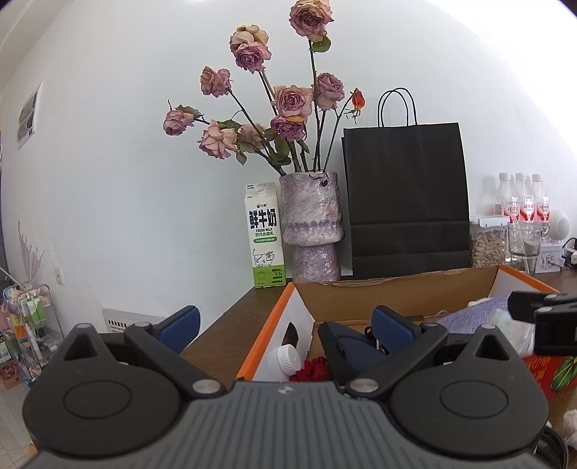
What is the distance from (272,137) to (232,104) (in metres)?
0.236

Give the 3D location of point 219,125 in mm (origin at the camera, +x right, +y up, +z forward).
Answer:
(-124, 215, 458)

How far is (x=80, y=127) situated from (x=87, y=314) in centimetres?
85.1

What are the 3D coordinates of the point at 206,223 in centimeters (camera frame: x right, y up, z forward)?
(-22.8, 5.0, 74.2)

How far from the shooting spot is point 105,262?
888 mm

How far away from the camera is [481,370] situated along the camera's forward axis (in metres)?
0.054

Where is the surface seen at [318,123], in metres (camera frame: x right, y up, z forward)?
(0.062, 0.224, 0.478)

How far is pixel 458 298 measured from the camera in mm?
338

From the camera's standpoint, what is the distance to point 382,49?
1.767 ft

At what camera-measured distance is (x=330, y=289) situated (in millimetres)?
373

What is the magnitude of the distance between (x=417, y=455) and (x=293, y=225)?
0.524 meters

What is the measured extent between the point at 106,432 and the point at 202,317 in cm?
82.0

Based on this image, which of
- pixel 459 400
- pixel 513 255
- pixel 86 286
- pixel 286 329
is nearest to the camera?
pixel 459 400

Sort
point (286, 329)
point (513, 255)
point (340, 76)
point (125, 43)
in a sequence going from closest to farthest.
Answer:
point (286, 329), point (513, 255), point (340, 76), point (125, 43)

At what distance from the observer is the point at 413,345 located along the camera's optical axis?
0.255 feet

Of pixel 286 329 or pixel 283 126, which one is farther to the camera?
pixel 283 126

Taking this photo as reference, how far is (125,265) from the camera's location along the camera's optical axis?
0.855 metres

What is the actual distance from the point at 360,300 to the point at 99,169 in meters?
1.006

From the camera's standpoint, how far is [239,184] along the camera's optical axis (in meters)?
0.698

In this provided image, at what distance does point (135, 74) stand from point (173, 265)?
0.712 meters

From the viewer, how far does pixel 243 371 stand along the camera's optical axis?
174 millimetres

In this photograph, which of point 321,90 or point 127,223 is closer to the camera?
point 321,90
